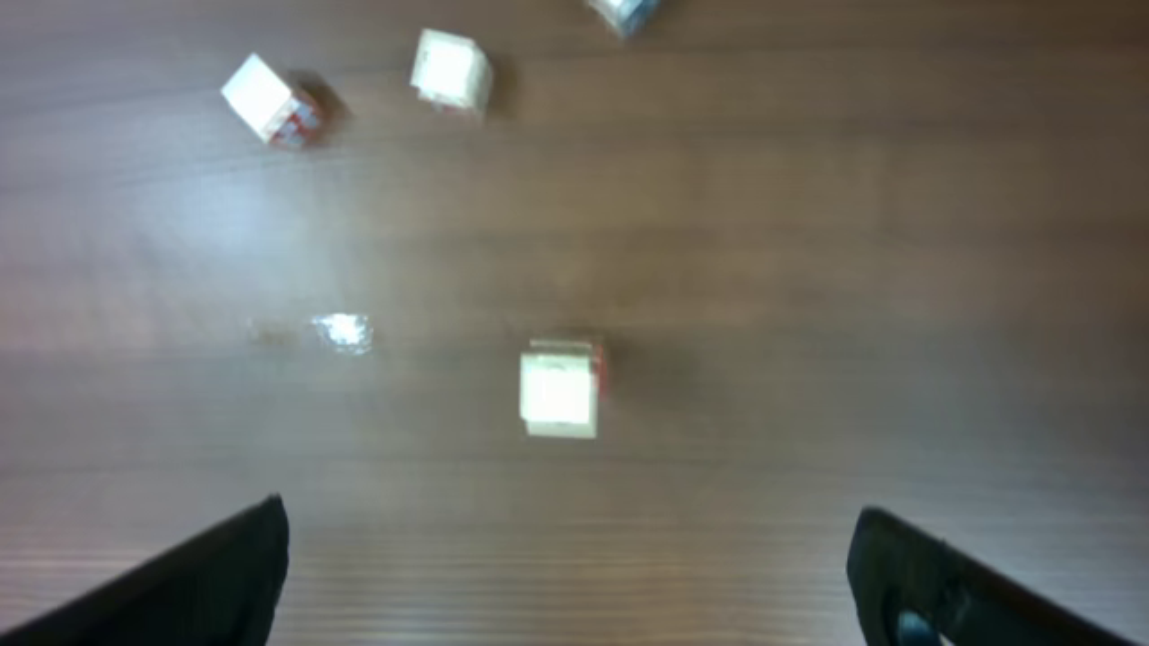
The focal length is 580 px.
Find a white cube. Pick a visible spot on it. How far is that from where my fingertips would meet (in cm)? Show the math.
Where the fingertips would meet: pixel (567, 536), depth ≈ 9.5 cm
White cube: pixel (453, 74), depth ≈ 30.7 cm
Forward = object depth - fingertip depth = 30.7 - 9.5 = 21.2 cm
Right of the fingertips ≈ -6.1 cm
Down from the fingertips ≈ -16.6 cm
Straight-line distance = sqrt(forward^2 + right^2 + down^2) = sqrt(21.2^2 + (-6.1)^2 + (-16.6)^2) = 27.6 cm
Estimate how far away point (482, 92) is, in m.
0.329
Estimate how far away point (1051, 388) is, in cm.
32.5
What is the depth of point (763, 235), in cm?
33.0
